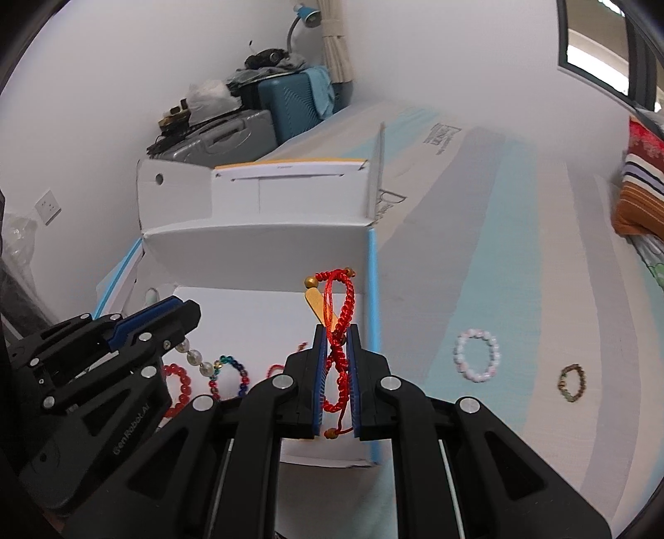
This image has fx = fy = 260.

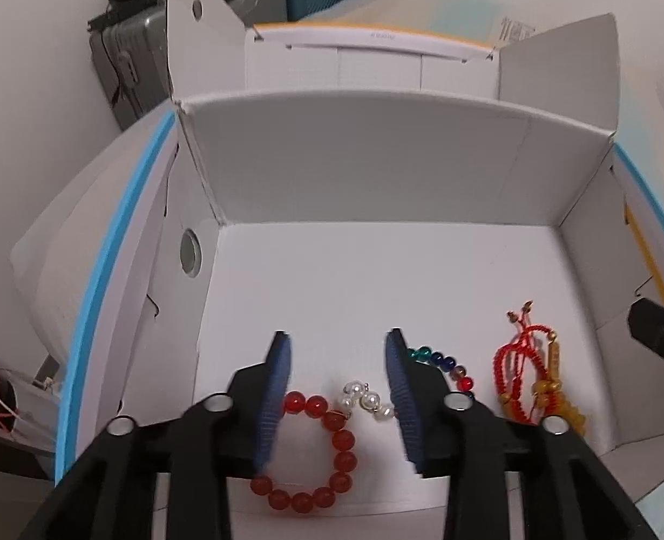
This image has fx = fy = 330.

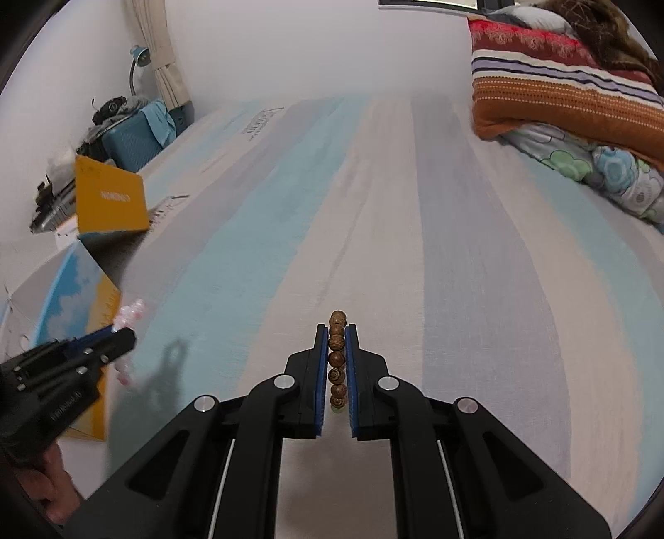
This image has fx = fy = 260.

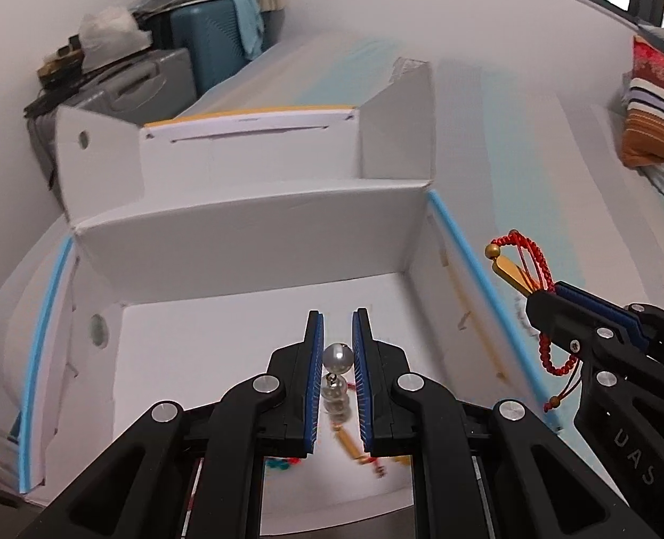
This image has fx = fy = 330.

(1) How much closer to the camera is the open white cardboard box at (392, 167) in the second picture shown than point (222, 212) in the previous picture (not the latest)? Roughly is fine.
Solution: 0.17 metres
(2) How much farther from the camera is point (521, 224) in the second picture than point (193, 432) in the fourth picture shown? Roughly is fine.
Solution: 0.20 metres
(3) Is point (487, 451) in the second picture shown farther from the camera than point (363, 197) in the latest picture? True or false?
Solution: false
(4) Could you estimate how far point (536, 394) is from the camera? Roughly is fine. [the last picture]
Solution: 0.16 metres
